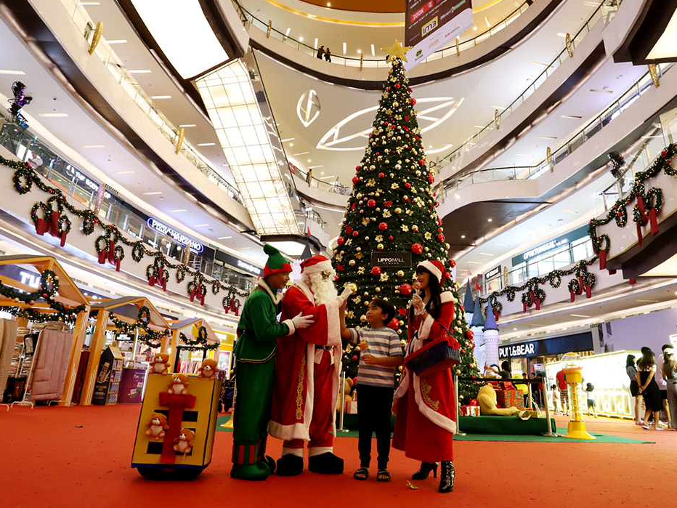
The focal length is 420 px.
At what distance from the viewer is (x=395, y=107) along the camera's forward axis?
6997mm

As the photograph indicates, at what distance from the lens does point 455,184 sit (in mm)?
16970

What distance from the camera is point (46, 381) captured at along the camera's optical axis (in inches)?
303

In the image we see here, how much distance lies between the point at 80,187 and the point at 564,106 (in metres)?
16.8

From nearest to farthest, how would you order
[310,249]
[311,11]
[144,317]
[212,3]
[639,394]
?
[639,394] → [144,317] → [212,3] → [310,249] → [311,11]

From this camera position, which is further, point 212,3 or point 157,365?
point 212,3

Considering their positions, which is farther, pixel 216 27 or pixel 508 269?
pixel 508 269

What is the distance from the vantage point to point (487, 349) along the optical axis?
688 inches

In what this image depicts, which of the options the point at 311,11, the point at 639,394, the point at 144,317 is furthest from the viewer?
the point at 311,11

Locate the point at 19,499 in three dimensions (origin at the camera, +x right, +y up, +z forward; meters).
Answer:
(-1.36, -1.05, 1.81)

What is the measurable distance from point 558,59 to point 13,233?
1881cm

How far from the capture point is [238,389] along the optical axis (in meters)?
2.60

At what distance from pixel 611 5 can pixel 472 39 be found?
795 centimetres

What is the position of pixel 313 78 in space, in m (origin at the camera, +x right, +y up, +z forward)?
(-1.11, 7.99, 19.12)

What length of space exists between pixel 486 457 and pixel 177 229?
17654mm

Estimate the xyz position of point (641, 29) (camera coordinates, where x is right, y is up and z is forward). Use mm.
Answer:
(3538, 2612, 4750)

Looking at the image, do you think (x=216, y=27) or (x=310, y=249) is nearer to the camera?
(x=216, y=27)

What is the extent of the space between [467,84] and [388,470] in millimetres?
18808

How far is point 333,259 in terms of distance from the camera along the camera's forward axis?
255 inches

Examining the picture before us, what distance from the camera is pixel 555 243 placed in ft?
59.0

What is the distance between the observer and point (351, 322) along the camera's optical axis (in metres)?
5.58

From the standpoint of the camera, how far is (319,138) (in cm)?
2253

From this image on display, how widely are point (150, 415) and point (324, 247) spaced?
16.4 metres
